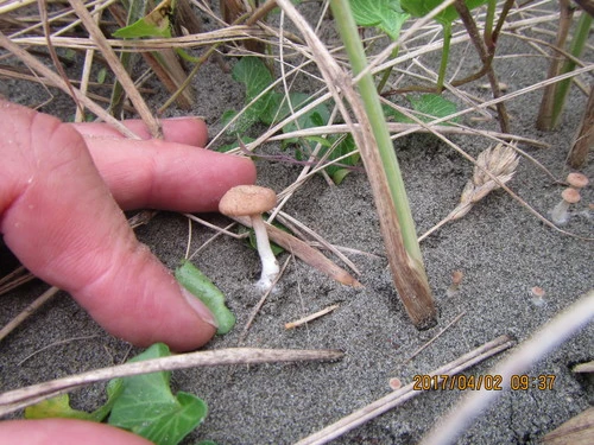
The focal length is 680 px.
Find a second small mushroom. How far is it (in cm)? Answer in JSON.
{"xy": [254, 210], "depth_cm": 17.3}
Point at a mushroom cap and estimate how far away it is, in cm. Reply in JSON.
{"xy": [247, 201], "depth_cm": 17.3}
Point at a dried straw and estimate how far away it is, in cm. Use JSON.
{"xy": [482, 180], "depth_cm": 19.3}
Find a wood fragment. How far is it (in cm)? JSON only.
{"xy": [305, 253], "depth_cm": 19.0}
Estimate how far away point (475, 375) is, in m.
0.16
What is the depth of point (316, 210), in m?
0.20
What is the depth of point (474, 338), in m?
0.17
